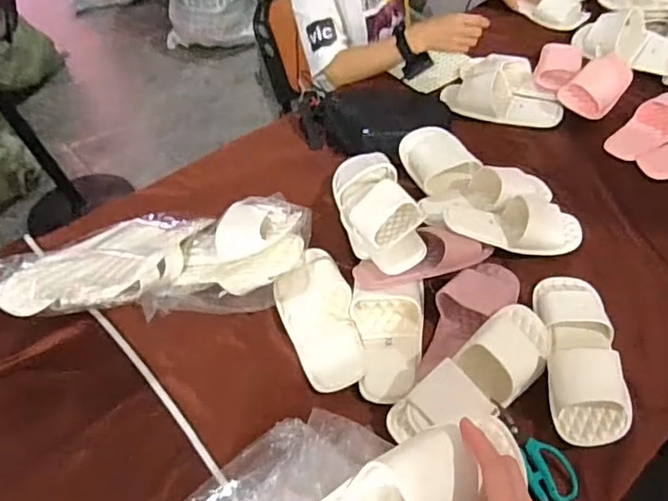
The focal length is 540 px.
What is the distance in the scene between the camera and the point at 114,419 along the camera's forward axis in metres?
0.806

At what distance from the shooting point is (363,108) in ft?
3.560

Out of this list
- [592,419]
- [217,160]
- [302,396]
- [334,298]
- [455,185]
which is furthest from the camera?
[217,160]

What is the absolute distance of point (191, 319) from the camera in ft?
2.924

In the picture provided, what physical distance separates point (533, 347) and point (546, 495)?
7.63 inches

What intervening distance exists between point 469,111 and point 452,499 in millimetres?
889

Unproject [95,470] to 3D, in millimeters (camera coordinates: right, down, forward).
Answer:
(-322, 307, 767)

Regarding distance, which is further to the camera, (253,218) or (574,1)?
(574,1)

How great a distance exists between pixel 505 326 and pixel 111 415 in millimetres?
575

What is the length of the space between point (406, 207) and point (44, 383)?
1.958 feet

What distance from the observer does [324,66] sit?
1315mm

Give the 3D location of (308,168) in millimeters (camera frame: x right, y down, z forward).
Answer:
(-40, -153, 1115)

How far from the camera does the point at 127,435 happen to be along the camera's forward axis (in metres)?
0.786

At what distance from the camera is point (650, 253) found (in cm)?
78.1

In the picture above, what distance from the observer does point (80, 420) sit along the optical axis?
816 mm

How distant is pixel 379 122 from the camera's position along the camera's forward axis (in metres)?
1.069

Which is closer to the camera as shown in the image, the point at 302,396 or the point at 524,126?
the point at 302,396

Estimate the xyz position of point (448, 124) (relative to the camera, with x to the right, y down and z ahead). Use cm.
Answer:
(23.3, -24.4, 108.7)

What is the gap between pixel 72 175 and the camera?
255.9cm

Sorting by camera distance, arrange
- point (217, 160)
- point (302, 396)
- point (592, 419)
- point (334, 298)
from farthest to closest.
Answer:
point (217, 160) > point (334, 298) > point (302, 396) > point (592, 419)

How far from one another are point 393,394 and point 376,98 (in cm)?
61.2

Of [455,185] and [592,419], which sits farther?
[455,185]

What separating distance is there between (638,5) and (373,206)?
825mm
